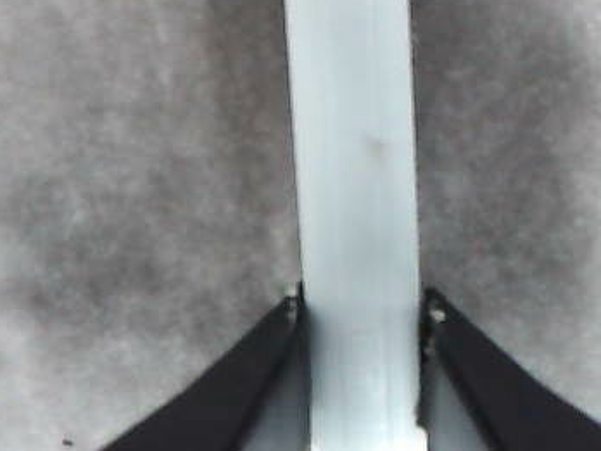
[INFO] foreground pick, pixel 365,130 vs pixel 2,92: Pixel 365,130.
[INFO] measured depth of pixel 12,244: 134 millimetres.
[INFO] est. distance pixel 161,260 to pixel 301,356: 32 millimetres.
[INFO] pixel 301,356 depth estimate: 117 millimetres.
